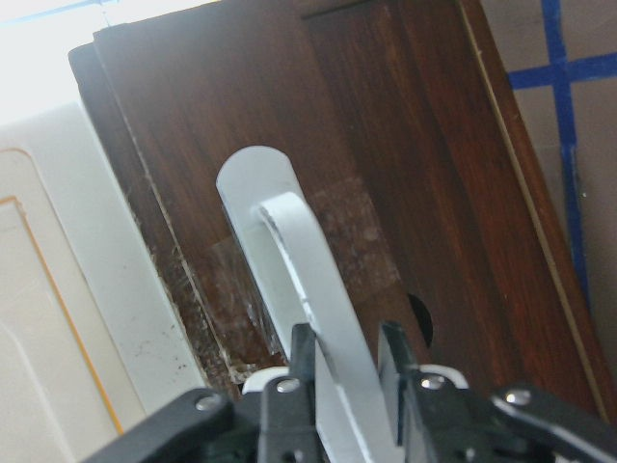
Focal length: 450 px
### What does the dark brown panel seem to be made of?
Wood

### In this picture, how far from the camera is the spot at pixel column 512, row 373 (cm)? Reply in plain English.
The spot at pixel column 512, row 373 has a depth from the camera of 24.4 cm.

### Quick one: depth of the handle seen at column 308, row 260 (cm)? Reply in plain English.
Looking through the camera, the handle seen at column 308, row 260 is about 16.6 cm away.

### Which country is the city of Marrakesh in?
Marrakesh is in Morocco.

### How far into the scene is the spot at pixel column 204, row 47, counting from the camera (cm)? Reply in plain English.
The camera sees the spot at pixel column 204, row 47 at a depth of 19.6 cm.

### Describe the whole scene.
A close-up view shows a dark brown wooden panel with a long white piece attached to it, and a black gripper reaching in from the bottom edge. A pale cream panel with an orange line is on the left. On the right, strips of blue tape cross on a dull brownish surface.

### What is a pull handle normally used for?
Opening and closing doors or drawers

